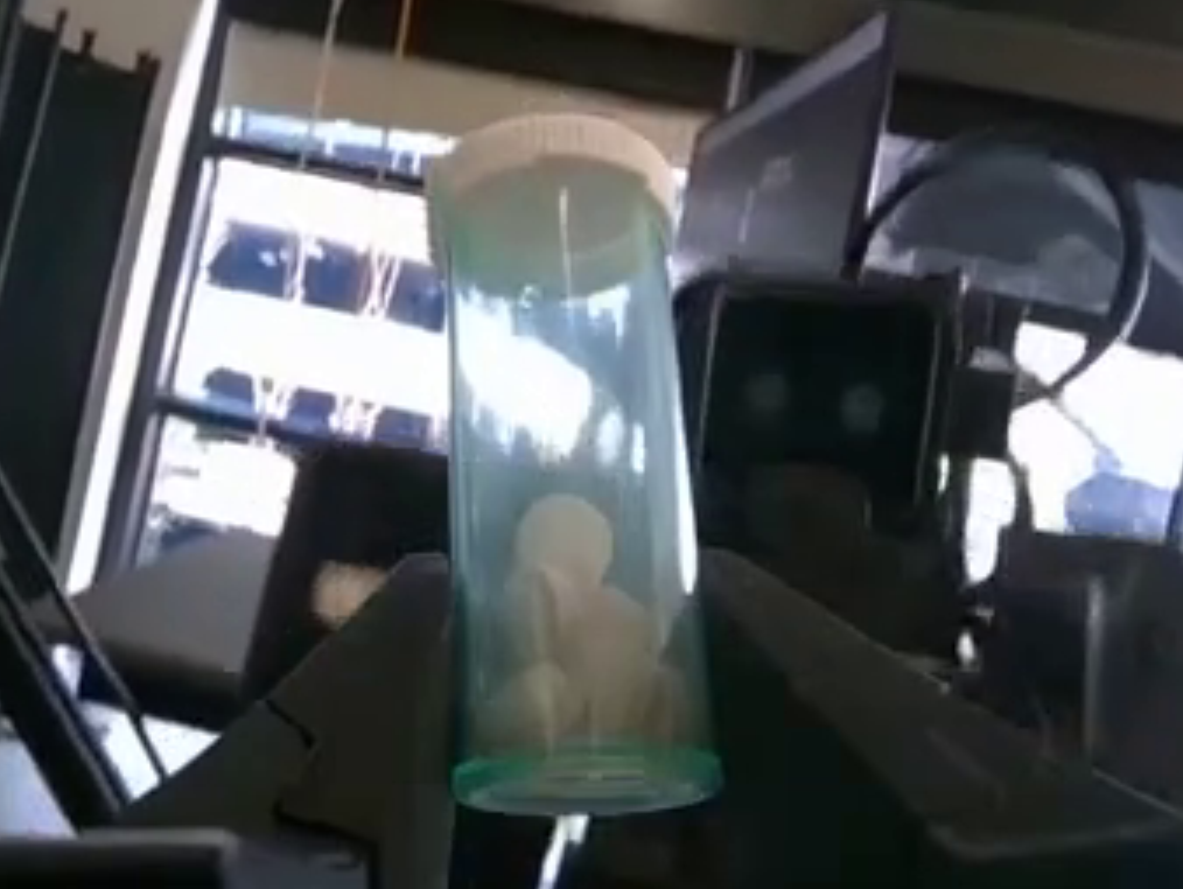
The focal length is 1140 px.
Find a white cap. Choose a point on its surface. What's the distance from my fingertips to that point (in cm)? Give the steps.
Where the fingertips would meet: at (579, 602), depth ≈ 10.9 cm
White cap: at (582, 253), depth ≈ 10.5 cm
Forward = object depth − fingertip depth = 10.5 − 10.9 = -0.4 cm
Right of the fingertips ≈ 0.0 cm
Down from the fingertips ≈ -3.3 cm
Total distance = √(forward² + right² + down²) = √((-0.4)² + 0.0² + (-3.3)²) = 3.3 cm
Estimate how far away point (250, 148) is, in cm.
353.1
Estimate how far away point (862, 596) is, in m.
0.200
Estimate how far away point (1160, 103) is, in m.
3.239
